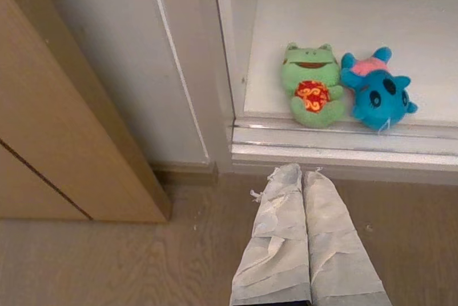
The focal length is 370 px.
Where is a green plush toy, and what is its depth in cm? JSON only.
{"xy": [314, 90], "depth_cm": 72.7}
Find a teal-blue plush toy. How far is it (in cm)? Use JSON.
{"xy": [383, 105], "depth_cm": 69.6}
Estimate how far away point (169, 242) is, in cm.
76.1
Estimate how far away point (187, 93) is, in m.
0.571
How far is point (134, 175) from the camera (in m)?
0.566
